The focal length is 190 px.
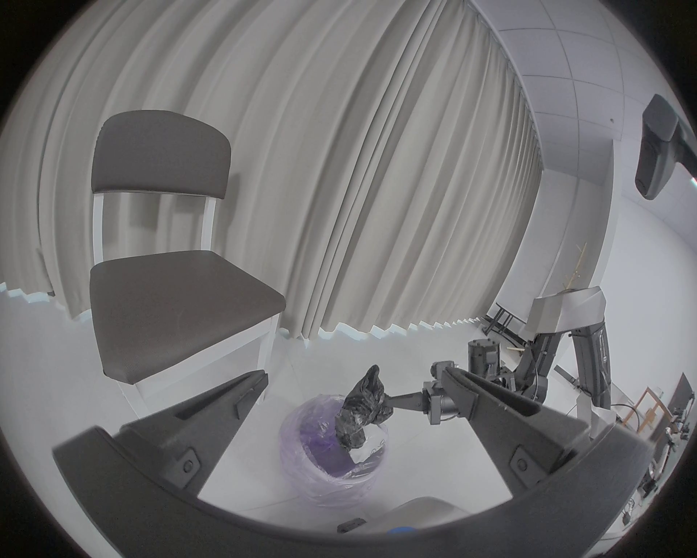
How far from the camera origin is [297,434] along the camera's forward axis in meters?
0.323

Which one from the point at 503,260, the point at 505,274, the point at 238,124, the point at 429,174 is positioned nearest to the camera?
the point at 238,124

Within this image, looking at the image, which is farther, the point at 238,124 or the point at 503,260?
the point at 503,260

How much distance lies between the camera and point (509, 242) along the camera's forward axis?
6.372ft

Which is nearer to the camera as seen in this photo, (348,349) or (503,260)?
(348,349)

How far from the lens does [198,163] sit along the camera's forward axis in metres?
0.375

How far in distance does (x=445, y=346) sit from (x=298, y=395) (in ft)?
4.298

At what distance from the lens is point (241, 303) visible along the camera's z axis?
34.7 cm

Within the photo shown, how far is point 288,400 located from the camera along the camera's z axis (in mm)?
614

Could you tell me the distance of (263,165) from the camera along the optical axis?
540 millimetres

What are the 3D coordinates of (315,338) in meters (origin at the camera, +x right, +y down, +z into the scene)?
(-0.182, 0.330, 1.017)

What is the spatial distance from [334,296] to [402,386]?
1.970 ft

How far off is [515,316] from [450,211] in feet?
5.590

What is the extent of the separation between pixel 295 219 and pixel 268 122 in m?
0.368

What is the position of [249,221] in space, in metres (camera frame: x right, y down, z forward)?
(-0.352, -0.208, 0.609)

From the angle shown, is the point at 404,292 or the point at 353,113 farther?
the point at 404,292

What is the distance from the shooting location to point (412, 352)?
121.8 centimetres

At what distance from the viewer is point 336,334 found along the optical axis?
1130mm

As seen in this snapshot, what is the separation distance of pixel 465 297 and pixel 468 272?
388 millimetres

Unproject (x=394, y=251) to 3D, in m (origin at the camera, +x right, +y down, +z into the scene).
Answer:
(0.260, -0.156, 1.025)

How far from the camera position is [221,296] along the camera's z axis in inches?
13.29

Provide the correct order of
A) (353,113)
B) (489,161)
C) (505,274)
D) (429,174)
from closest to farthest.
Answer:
(353,113) < (429,174) < (489,161) < (505,274)

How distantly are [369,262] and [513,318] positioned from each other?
276.8 centimetres
